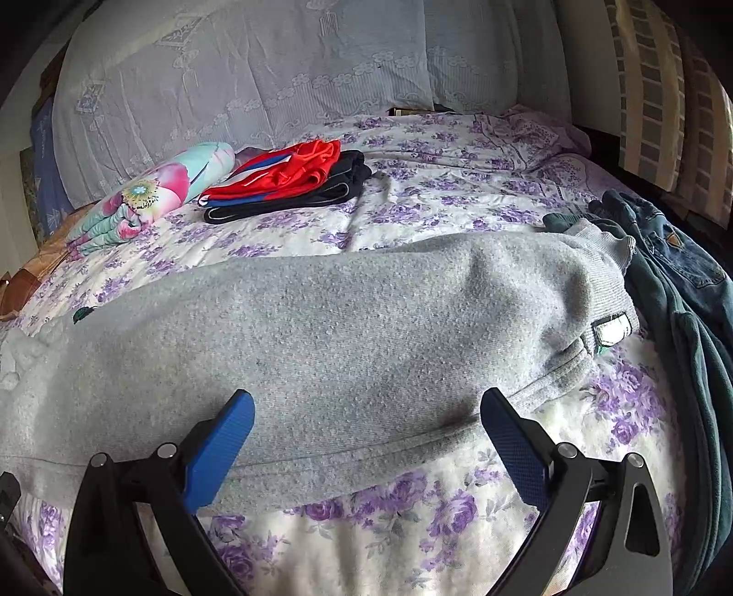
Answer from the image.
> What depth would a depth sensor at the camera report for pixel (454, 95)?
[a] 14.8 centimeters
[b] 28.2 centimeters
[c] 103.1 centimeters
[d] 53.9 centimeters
[d]
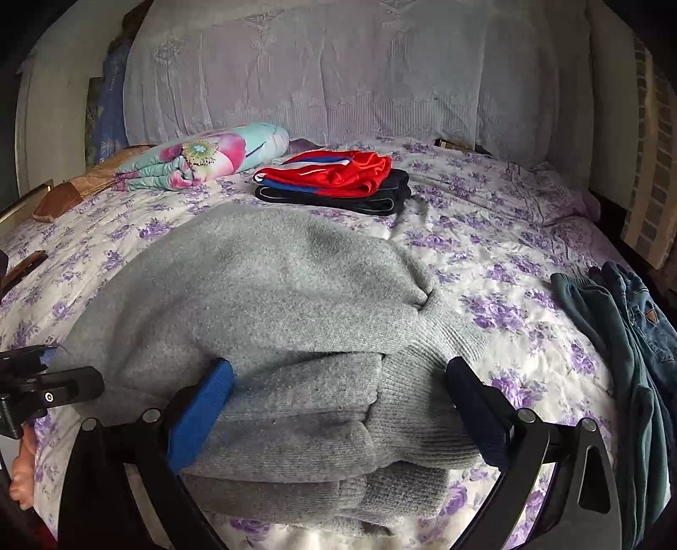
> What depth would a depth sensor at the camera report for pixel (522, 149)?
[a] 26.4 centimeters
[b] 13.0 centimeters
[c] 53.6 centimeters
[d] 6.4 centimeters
[c]
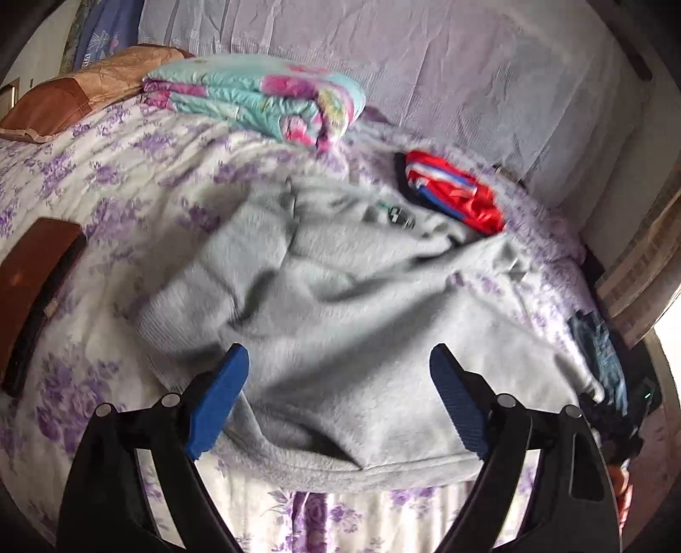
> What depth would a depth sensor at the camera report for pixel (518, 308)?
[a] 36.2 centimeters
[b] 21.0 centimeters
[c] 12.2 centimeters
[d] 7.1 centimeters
[a]
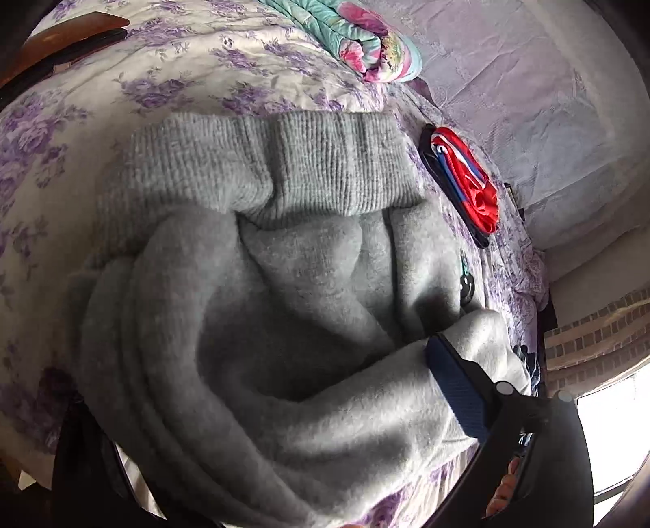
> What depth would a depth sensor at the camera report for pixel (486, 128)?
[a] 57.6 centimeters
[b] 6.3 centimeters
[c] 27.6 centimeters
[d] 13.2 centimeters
[a]
